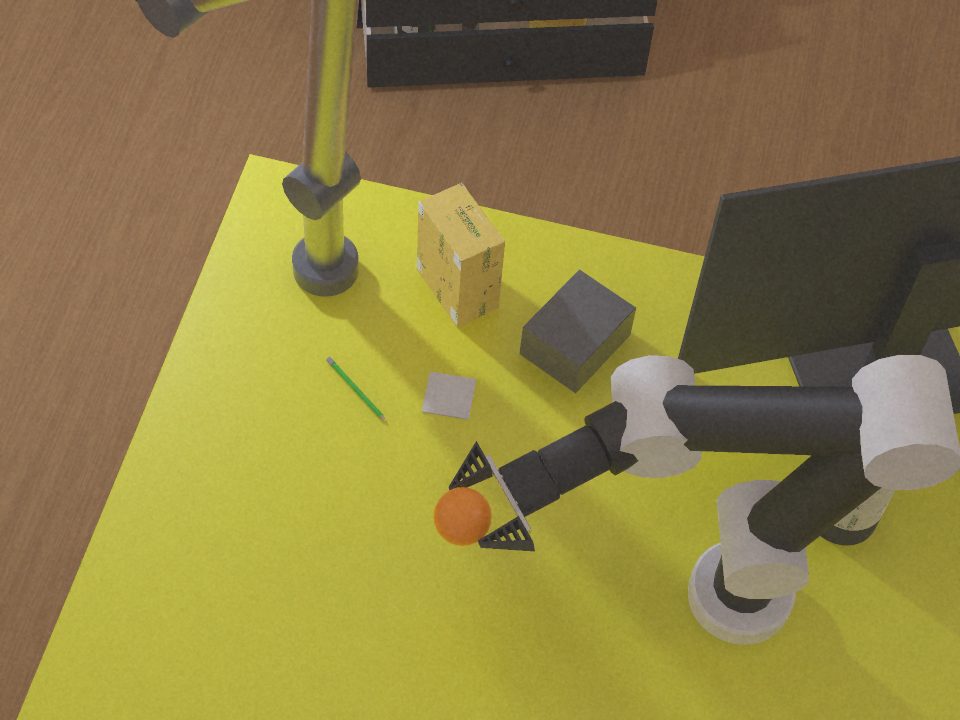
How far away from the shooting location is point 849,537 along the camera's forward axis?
2115 mm

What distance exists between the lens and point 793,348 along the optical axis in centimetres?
216.7

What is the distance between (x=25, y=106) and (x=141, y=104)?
0.217 metres

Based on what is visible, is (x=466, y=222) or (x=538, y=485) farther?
(x=466, y=222)

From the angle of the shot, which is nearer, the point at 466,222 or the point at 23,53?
the point at 466,222

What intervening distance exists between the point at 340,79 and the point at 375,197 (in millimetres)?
450

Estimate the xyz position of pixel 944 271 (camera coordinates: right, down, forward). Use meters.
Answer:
(0.540, -0.103, 2.042)

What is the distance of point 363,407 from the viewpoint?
86.86 inches

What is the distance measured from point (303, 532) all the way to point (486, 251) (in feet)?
1.345

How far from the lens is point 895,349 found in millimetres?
2174

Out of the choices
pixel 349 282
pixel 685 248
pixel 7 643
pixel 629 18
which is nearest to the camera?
pixel 349 282

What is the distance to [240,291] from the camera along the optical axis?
90.25 inches

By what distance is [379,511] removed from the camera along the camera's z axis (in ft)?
6.983

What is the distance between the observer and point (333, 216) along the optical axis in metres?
2.183

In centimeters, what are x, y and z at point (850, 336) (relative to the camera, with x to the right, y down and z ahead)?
(45.9, -2.9, 217.5)

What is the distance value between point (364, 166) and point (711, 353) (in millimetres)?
1300

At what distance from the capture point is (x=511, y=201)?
3251 mm
